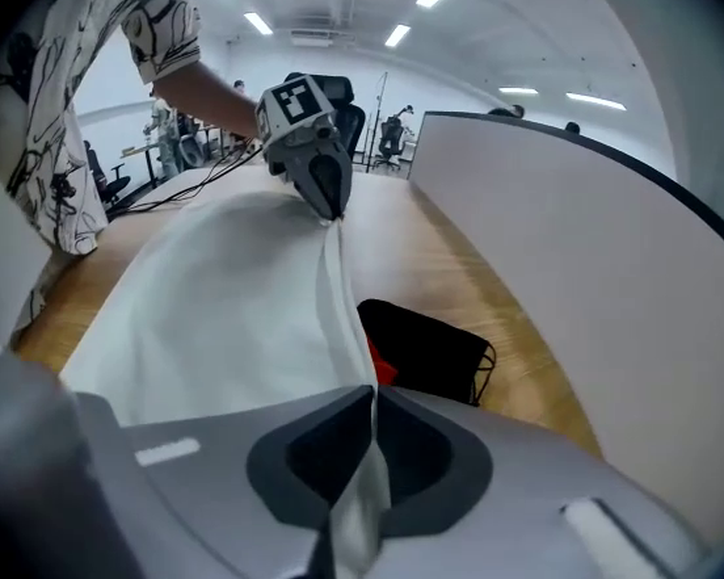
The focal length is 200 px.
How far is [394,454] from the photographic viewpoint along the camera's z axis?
7.9cm

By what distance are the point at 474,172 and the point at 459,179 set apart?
0.164 feet

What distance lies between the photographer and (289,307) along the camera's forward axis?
16.9 centimetres

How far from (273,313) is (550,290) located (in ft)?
1.095

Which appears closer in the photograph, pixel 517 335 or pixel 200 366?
pixel 200 366

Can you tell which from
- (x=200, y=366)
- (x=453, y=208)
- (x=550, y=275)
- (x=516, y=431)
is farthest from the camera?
(x=453, y=208)

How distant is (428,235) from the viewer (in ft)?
1.203

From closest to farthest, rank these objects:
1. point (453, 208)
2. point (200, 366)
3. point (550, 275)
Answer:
1. point (200, 366)
2. point (550, 275)
3. point (453, 208)

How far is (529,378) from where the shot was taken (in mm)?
168

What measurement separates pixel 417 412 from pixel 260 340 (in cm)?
13.0

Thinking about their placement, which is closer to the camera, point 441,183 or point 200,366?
point 200,366

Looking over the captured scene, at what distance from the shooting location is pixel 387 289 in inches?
9.60

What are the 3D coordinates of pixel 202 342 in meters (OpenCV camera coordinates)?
(-0.138, 0.044, 0.145)

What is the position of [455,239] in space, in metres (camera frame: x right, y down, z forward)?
(0.190, -0.103, 0.373)

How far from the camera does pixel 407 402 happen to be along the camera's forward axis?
0.082m

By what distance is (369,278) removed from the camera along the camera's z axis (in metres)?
0.254

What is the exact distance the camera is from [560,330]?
18.4cm

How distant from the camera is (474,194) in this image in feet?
1.167

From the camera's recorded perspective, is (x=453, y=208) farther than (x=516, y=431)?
Yes

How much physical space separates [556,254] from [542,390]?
17.7 cm

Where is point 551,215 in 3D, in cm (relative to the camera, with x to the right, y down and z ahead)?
(26.0, -10.4, 19.7)

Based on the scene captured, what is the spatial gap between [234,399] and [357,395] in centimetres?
10.3

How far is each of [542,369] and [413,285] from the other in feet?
0.651
